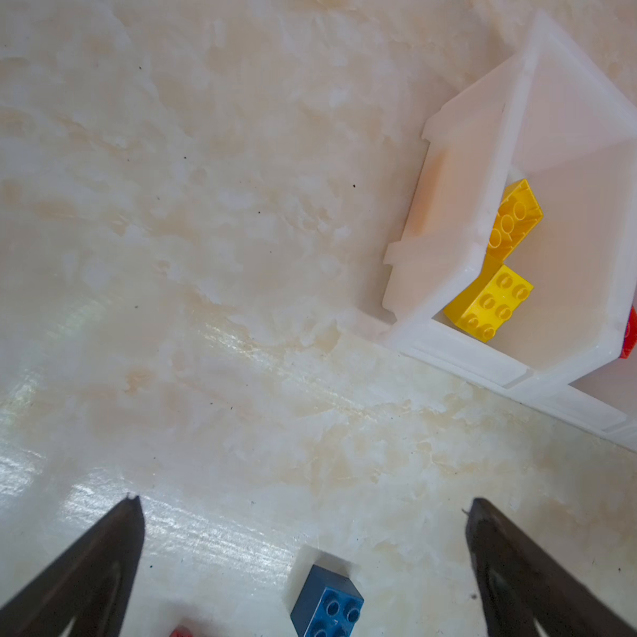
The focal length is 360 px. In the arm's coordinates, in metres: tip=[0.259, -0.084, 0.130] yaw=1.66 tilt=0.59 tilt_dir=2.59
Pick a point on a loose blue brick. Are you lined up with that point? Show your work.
Loose blue brick: pixel (326, 609)
Spot straight below the gripper: (223, 405)
Offset right in the image ≈ 0.055 m
Offset up in the image ≈ -0.112 m
Image right, in the arm's axes = (cos(yaw), sin(yaw)) = (cos(1.66), sin(1.66)) = (-0.089, 0.996)
Image up, in the arm's axes = (-sin(yaw), cos(yaw)) = (-0.996, -0.089)
Move = offset right × image right + offset up × image up = 0.055 × (-0.089, 0.996) + (-0.112) × (-0.996, -0.089) = (0.107, 0.065) m
Target = tip + move = (0.259, -0.084) + (0.107, 0.065) = (0.366, -0.019) m
Distance to move = √(0.107² + 0.065²) = 0.125 m
Lined up (within 0.02 m)? 0.125 ≥ 0.02, so no
